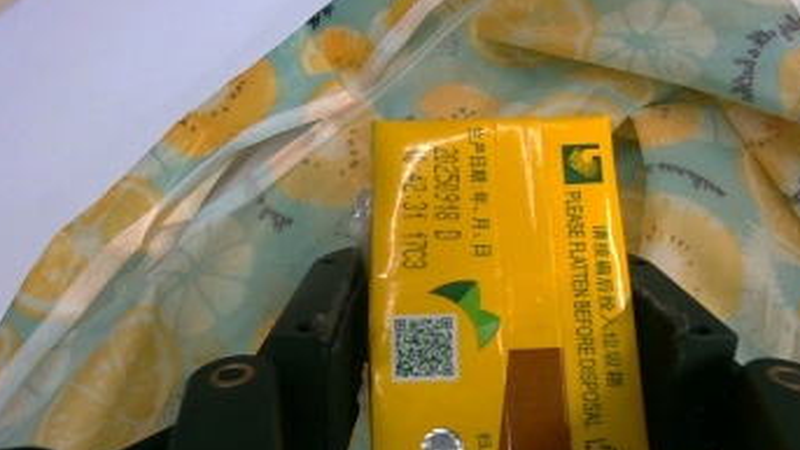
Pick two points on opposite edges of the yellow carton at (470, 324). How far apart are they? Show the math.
Real size ≈ 4.2 cm
Endpoints: (370, 328), (634, 320)
Size in pixels = √((634 − 370)² + (328 − 320)²) = 264 px
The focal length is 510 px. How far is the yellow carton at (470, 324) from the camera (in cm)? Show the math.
Depth = focal length × real size ÷ size in pixels = 510 × 4.2 ÷ 264 = 8.1 cm
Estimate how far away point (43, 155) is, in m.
0.209
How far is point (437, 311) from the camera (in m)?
0.081
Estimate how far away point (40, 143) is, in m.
0.210
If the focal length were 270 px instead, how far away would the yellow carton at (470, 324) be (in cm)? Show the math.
Depth = focal length × real size ÷ size in pixels = 270 × 4.2 ÷ 264 = 4.3 cm
